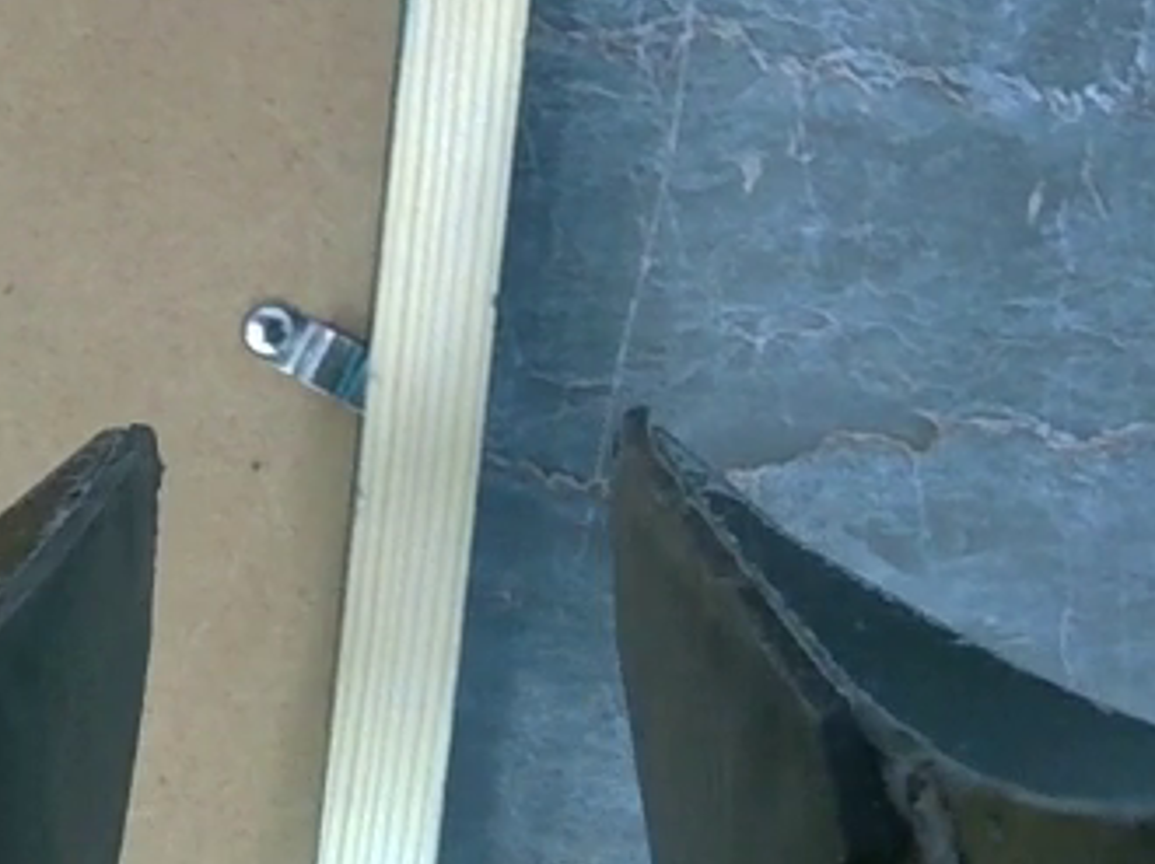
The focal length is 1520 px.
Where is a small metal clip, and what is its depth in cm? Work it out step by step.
Pixel: (306, 348)
Opposite edges: (245, 319), (367, 380)
Span in pixels = sqrt((367 - 245)^2 + (380 - 319)^2) = 136 px
Actual span: about 1.8 cm
Depth = focal length * actual span / span in pixels = 1520 * 1.8 / 136 = 20.1 cm
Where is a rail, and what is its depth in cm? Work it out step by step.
Pixel: (467, 40)
Opposite edges: (379, 276), (497, 289)
Span in pixels = sqrt((497 - 379)^2 + (289 - 276)^2) = 119 px
Actual span: about 1.6 cm
Depth = focal length * actual span / span in pixels = 1520 * 1.6 / 119 = 20.4 cm
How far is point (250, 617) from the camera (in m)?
0.21
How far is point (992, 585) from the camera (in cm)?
20.8
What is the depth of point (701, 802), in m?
0.11
